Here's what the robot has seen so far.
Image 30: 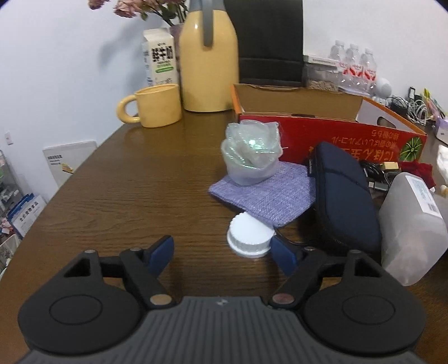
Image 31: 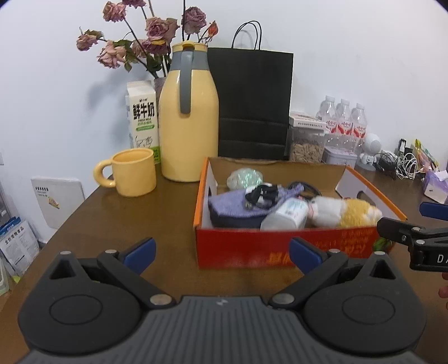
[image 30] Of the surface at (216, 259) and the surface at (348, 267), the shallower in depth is the surface at (348, 267).
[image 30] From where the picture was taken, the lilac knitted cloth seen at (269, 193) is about 184 mm away.
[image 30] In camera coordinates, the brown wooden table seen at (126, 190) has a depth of 236 mm.
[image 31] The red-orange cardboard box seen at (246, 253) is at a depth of 237 mm.
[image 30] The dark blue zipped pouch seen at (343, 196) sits 153 mm from the camera.
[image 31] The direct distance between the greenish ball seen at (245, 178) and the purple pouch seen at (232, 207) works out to 109 mm.
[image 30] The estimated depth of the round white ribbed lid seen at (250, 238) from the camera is 156 mm.
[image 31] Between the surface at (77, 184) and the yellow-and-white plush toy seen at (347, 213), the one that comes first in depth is the yellow-and-white plush toy seen at (347, 213).
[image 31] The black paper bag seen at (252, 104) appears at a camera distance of 526 mm.
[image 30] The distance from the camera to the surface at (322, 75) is 489 mm.
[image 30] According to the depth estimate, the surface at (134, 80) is 644 mm from the camera.
